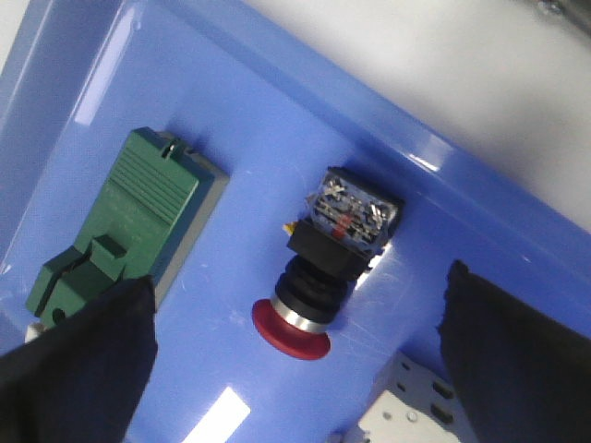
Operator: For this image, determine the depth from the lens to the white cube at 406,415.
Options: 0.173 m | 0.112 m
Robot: 0.173 m
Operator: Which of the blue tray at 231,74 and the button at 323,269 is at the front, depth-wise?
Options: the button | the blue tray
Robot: the button
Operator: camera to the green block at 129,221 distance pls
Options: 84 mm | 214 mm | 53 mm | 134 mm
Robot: 214 mm
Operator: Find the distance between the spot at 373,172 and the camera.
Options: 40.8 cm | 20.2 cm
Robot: 20.2 cm
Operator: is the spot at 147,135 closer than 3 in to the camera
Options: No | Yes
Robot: No
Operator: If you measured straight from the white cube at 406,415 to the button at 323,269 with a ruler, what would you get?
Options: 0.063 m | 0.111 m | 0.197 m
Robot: 0.063 m
